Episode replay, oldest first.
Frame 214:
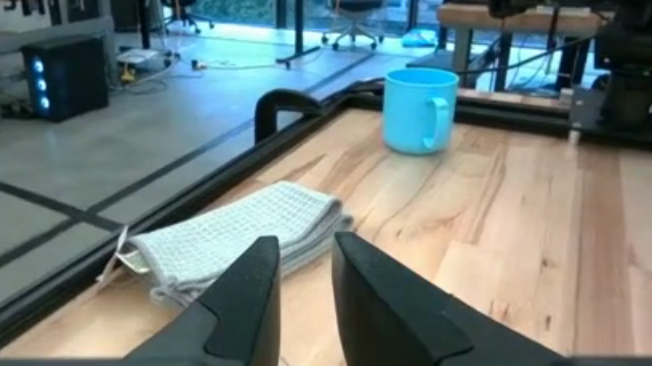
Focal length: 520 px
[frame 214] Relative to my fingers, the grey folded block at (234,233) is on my left.
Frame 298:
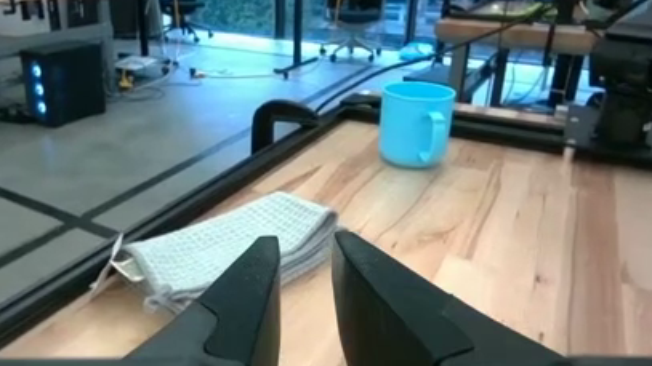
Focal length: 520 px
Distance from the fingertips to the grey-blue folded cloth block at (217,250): 0.321 m.
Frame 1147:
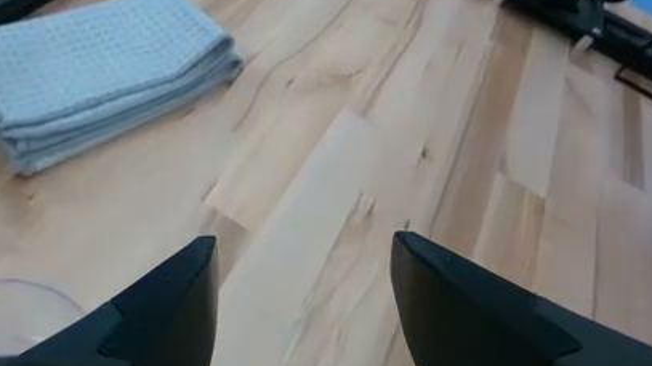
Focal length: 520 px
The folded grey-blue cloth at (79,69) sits 0.332 m from the camera.
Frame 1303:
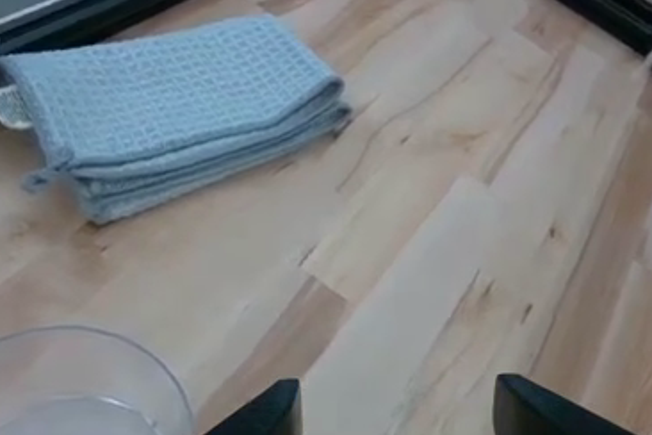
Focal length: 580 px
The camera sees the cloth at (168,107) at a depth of 0.322 m.
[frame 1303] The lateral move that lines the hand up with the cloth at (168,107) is 0.109 m left.
